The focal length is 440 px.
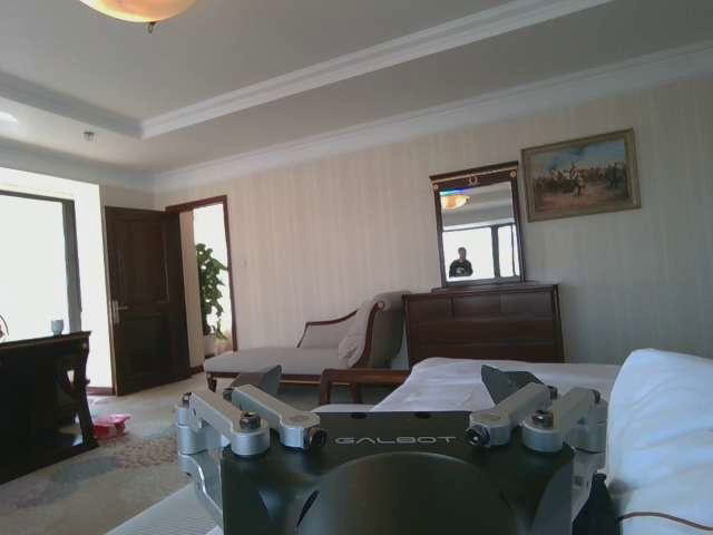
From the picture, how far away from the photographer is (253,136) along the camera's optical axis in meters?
4.128

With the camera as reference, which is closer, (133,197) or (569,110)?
(569,110)

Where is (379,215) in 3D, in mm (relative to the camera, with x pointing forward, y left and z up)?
(4074, -201, 533)

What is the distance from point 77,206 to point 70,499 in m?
3.397

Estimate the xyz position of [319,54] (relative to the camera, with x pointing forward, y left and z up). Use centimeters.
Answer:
(300.7, 26.5, 151.0)

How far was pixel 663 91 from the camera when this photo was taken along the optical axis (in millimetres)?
3155

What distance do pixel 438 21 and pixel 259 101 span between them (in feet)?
4.789

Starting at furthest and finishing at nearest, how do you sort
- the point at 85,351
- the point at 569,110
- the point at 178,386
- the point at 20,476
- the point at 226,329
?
the point at 226,329 → the point at 178,386 → the point at 569,110 → the point at 85,351 → the point at 20,476

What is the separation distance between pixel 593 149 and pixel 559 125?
32.1 centimetres

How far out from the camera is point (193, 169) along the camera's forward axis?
4968mm

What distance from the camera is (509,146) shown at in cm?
359.6

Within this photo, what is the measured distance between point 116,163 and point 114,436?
2.828 m

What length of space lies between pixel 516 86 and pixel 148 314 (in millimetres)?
4245

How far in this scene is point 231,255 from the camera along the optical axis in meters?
4.773

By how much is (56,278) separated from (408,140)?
12.604ft

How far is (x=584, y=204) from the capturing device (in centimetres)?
337.2

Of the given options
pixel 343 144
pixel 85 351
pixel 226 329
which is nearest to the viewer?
pixel 85 351

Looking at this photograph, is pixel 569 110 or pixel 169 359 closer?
pixel 569 110

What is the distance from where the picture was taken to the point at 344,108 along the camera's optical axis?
12.091 feet

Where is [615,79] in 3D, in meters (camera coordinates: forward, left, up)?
(3.272, -1.943, 1.458)

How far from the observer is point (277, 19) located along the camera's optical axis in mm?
2569

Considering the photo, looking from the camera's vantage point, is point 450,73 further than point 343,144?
No

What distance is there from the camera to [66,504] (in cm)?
219.2
